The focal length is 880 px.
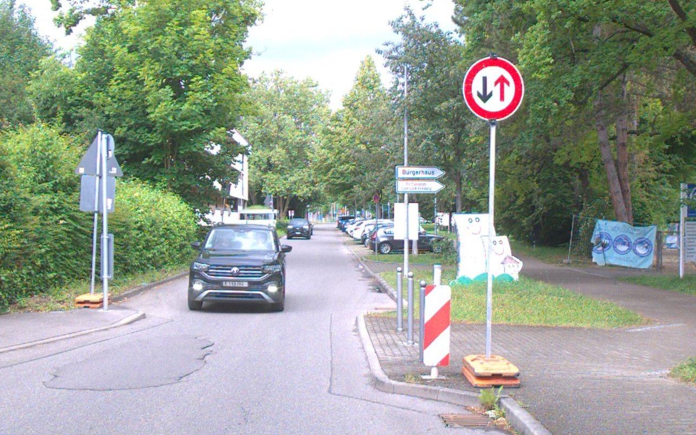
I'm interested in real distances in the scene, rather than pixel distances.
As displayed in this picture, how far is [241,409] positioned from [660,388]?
3.76 m

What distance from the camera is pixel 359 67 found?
65.7 m

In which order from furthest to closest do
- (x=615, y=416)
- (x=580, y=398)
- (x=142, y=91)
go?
(x=142, y=91), (x=580, y=398), (x=615, y=416)

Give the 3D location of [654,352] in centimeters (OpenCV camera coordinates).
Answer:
(405, 170, 1155)

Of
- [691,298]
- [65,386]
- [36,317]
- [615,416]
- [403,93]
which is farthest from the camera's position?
[403,93]

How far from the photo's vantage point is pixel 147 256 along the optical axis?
22.4 metres

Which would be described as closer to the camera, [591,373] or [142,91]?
[591,373]

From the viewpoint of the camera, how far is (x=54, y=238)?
16073 mm

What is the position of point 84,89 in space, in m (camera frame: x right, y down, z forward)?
(-9.55, -4.43, 31.82)

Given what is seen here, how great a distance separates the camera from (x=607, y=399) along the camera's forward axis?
7179 mm

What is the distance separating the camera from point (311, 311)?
1639 centimetres

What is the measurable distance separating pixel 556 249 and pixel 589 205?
14.0 ft

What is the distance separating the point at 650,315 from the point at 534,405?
1114cm

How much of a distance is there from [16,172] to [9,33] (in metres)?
23.8

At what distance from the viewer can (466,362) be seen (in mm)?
9539

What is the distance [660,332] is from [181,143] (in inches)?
810

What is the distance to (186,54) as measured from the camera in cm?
3034

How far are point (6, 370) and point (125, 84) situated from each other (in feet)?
77.2

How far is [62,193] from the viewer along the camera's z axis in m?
16.7

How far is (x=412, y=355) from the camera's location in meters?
10.5

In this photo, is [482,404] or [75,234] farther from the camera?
[75,234]

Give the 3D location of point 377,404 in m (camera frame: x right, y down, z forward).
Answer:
(0.27, 1.59, 7.82)

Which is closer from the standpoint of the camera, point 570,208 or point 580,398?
point 580,398
